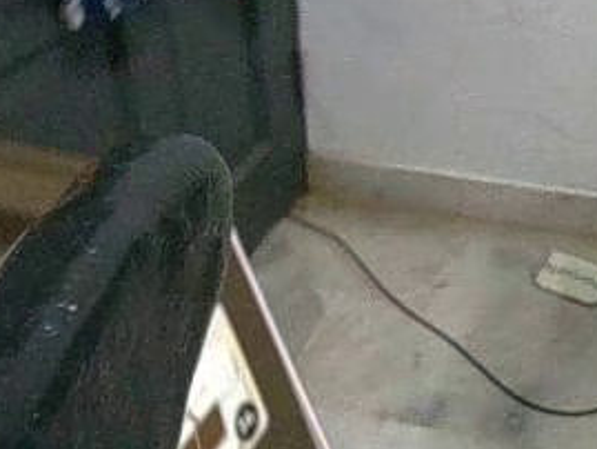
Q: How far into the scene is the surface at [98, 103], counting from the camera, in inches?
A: 39.5 inches.
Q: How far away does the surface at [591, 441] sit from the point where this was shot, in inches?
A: 41.6 inches.
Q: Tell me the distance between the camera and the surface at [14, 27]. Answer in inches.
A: 34.6 inches.
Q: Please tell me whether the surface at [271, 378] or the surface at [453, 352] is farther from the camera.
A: The surface at [453, 352].
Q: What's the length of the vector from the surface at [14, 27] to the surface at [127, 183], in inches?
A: 33.6 inches.
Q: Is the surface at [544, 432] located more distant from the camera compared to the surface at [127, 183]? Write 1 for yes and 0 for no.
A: 1
